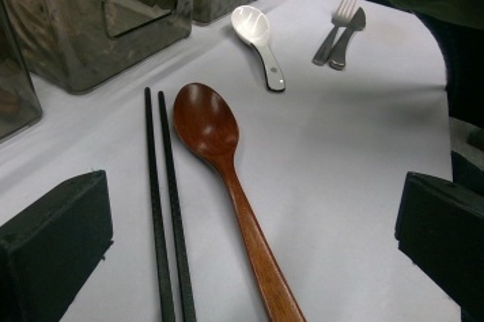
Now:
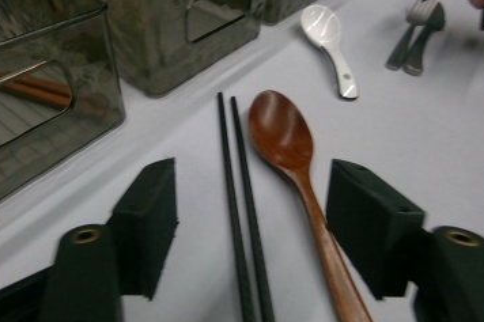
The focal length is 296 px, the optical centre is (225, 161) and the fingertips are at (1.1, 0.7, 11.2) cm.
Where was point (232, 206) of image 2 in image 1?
[154, 197]
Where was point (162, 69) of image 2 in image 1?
[83, 66]
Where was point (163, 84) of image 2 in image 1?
[86, 81]
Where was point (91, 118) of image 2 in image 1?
out of view
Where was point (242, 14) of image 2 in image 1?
[169, 12]
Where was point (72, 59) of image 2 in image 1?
out of view
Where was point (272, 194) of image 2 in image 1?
[197, 183]
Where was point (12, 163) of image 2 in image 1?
out of view
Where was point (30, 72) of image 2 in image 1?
out of view
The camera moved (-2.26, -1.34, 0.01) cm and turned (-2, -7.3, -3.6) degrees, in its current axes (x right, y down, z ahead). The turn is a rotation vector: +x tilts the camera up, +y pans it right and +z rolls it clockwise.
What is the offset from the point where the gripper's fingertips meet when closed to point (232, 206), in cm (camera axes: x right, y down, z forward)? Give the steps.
Match in image 1: (154, 197)
Lens distortion: small
Without the rotation = (154, 197) rotated by (2, 7.3, 3.6) degrees = (191, 183)
Disparity in x = 191 - 232 = -41 px
Pixels from centre = 191 - 225 = -34 px
Depth = (focal length * move right - pixels from centre * move ahead) / disparity = (296 * (-2.26) - (-34) * 0.01) / (-41) = (-668.96 - (-0.34)) / (-41) = -668.62 / (-41) = 16.3 cm
Right of the camera = (x - centre x) * depth / focal length = (232 - 225) * 16.3 / 296 = 0.4 cm
Down from the camera = (y - centre y) * depth / focal length = (206 - 161) * 16.3 / 296 = 2.5 cm
From the fingertips = (right, down, depth) - fingertips = (0.4, 2.5, 16.3) - (1.1, 0.7, 11.2) = (-0.7, 1.8, 5.1) cm
Would the fingertips close on that exact spot? no
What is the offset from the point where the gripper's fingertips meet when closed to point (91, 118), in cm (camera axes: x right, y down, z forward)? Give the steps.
Match in image 1: out of view, so can't triangulate
Depth ~ 17.8 cm
Right of the camera = (x - centre x) * depth / focal length = (91 - 225) * 17.8 / 296 = -8.1 cm
Down from the camera = (y - centre y) * depth / focal length = (118 - 161) * 17.8 / 296 = -2.6 cm
From the fingertips = (right, down, depth) - fingertips = (-8.1, -2.6, 17.8) - (1.1, 0.7, 11.2) = (-9.2, -3.3, 6.6) cm
Would the fingertips close on that exact spot? no
